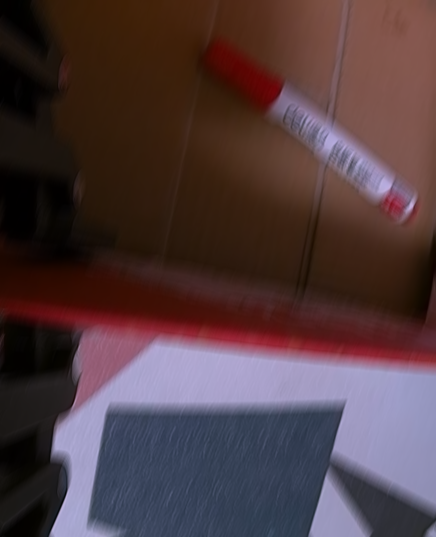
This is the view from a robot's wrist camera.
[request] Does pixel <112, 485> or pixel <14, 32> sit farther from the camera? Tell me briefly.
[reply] Probably pixel <112, 485>.
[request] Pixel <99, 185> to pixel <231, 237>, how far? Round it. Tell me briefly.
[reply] Roughly 7cm.
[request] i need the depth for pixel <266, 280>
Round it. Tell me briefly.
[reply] Around 25cm.
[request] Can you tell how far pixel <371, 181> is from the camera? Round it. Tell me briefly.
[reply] Estimated at 26cm.
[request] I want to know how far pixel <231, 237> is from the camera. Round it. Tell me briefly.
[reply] It's about 24cm away.
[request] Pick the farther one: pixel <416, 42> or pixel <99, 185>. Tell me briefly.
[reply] Farther: pixel <416, 42>
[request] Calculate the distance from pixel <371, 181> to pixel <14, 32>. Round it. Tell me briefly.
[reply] Best guess: 22cm.
